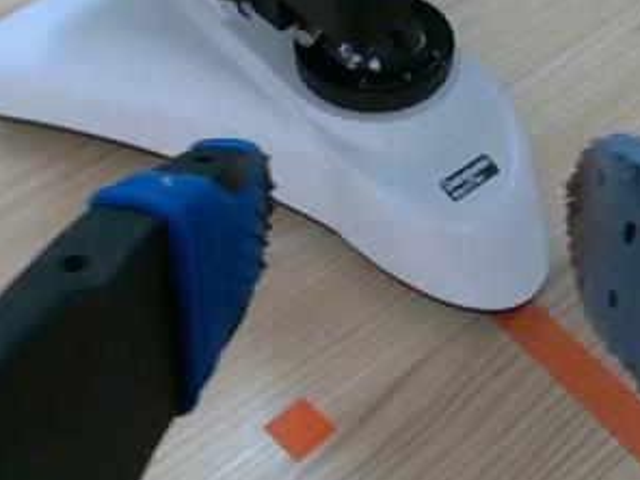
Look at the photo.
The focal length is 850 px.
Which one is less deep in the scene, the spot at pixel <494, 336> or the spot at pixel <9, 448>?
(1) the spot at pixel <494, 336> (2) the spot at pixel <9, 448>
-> 2
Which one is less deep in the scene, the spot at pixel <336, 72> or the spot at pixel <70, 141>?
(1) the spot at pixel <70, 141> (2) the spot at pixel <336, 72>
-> 2
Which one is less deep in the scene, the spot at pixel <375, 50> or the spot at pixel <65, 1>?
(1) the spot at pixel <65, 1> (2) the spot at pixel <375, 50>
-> 2
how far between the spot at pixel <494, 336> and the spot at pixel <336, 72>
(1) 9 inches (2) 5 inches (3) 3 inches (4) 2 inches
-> 2
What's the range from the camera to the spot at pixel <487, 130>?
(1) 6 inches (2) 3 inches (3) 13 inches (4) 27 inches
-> 3
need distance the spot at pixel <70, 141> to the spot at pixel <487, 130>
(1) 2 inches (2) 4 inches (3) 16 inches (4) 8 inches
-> 4
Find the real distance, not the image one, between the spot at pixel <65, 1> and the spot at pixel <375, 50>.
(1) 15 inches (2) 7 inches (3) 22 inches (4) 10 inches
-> 2
